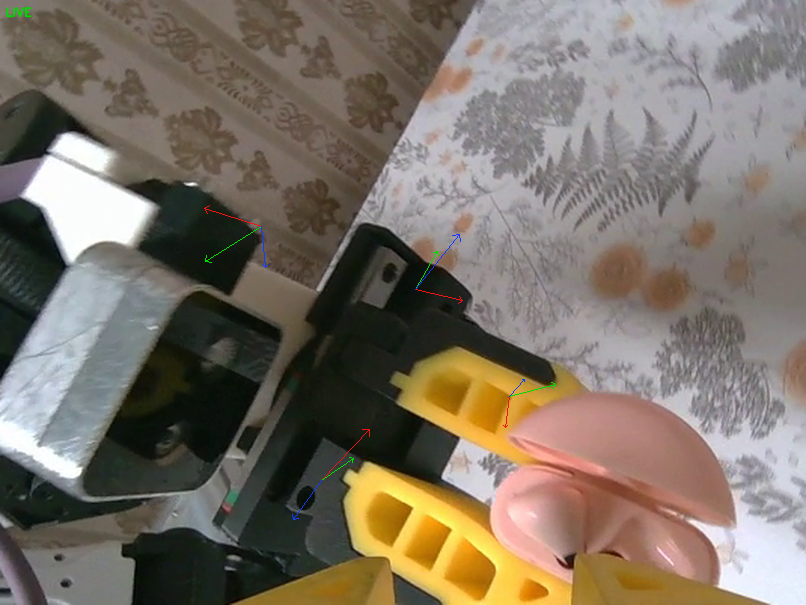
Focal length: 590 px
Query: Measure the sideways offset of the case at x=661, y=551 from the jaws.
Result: Right 3.6 cm
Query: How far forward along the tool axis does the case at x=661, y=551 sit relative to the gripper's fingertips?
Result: Approx. 2.0 cm
